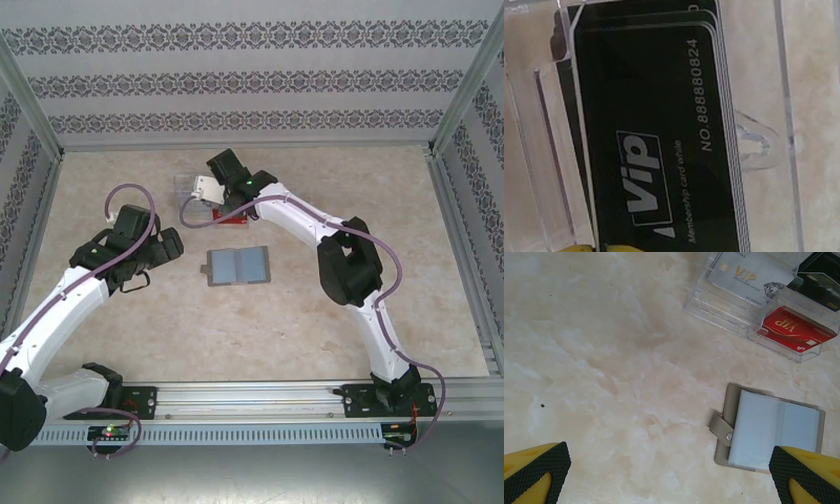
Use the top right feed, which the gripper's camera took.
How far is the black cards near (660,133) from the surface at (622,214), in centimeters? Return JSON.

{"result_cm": 3.1}

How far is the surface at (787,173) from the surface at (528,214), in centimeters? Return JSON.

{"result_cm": 17.6}

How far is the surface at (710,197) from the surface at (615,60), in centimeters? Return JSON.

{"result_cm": 4.0}

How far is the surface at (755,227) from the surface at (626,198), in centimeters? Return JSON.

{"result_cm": 17.9}

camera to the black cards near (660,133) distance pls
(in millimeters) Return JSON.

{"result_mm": 120}

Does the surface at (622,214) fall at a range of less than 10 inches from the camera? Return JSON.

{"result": true}

